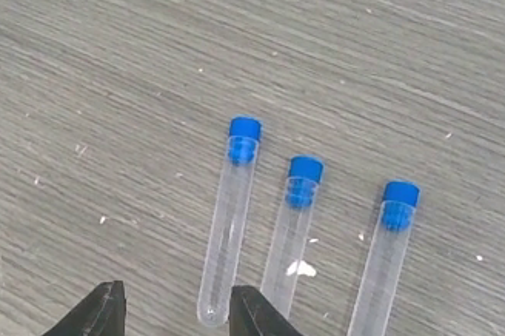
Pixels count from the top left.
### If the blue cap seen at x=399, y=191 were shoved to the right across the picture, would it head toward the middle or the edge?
The edge.

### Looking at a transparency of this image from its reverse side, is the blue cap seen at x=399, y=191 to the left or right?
Left.

